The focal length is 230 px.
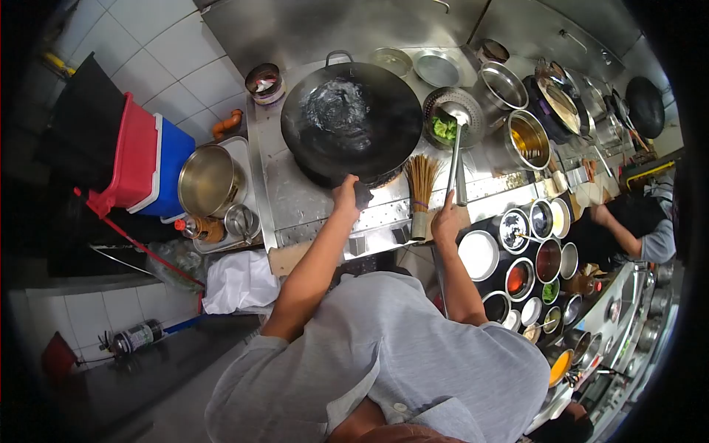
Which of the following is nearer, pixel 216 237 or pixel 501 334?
pixel 501 334

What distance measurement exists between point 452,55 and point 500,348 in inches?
46.29

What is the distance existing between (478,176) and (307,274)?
72.9 cm

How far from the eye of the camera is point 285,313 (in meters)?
0.376

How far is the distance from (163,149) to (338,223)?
0.860 metres

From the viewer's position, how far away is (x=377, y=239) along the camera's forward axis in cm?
74.4

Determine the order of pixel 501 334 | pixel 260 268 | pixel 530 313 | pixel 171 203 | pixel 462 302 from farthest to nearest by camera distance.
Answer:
pixel 260 268 → pixel 171 203 → pixel 530 313 → pixel 462 302 → pixel 501 334

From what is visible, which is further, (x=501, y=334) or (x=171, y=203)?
(x=171, y=203)

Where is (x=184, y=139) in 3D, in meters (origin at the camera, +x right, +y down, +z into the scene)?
(-0.827, -0.368, 0.917)

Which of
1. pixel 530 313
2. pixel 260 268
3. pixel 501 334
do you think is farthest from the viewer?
pixel 260 268

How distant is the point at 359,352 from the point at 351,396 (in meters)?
0.078

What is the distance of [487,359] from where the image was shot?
17.9cm

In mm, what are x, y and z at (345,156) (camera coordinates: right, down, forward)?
(3, -179, 735)

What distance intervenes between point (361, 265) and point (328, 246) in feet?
3.031

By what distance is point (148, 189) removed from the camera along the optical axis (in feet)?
2.056

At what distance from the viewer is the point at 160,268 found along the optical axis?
1.073 meters

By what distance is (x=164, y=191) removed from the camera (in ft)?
2.355

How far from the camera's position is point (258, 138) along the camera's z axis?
830mm

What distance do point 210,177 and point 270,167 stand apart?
259 mm

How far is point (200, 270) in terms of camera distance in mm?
1235

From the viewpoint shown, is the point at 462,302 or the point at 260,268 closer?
the point at 462,302

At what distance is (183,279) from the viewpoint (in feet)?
3.943

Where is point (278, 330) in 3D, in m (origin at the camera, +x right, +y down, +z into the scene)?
(-0.113, 0.204, 0.334)
